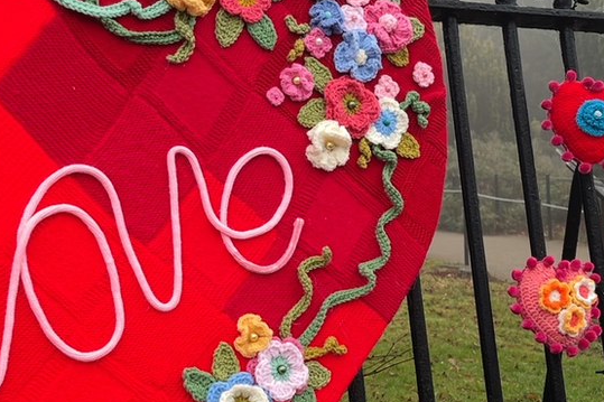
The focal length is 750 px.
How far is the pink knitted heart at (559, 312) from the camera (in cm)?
186.5
